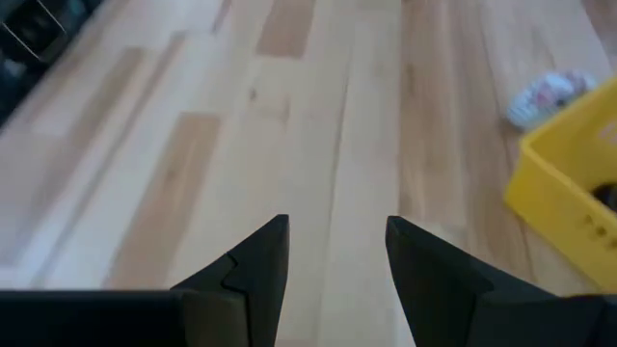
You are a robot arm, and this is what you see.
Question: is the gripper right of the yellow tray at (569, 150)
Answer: No

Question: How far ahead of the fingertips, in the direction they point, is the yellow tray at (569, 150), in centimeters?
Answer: 11.5

